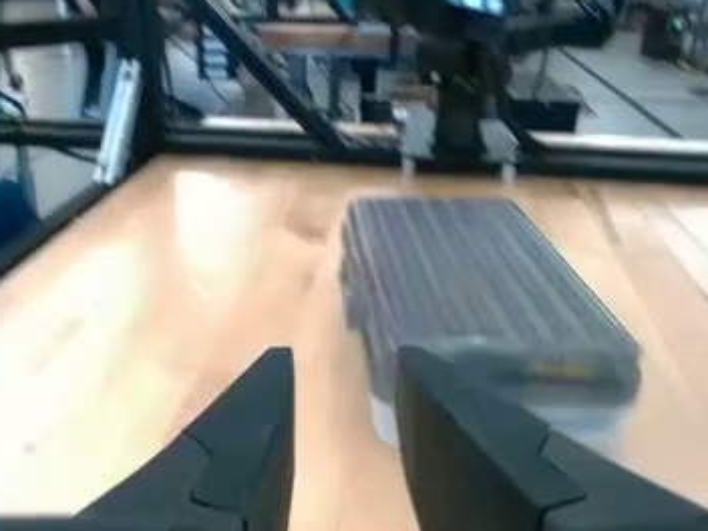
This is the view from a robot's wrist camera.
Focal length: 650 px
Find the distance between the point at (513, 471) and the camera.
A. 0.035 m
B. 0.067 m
B.
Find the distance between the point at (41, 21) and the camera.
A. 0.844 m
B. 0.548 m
A.
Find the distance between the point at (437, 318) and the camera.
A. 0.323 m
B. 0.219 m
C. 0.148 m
A.
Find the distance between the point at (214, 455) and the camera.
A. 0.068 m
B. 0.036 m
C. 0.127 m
A.
